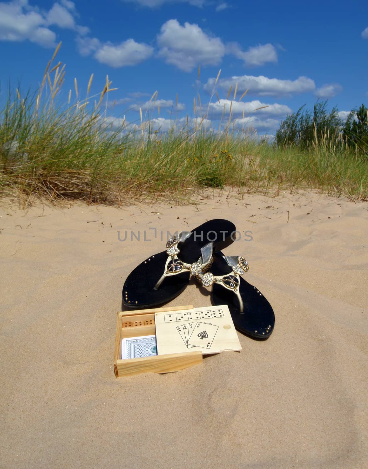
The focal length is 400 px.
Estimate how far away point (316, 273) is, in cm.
74.0
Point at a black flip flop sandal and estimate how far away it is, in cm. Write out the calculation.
Position in the image: (176, 265)
Opposite edges: (123, 305), (230, 222)
Apparent size = √((230 - 123)² + (305 - 222)²) = 135 px
True size ≈ 22.7 cm
Distance from the camera = focal length · true size / apparent size = 400 · 22.7 / 135 = 67.3 cm
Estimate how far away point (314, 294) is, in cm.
68.4
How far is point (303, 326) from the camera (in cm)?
59.8
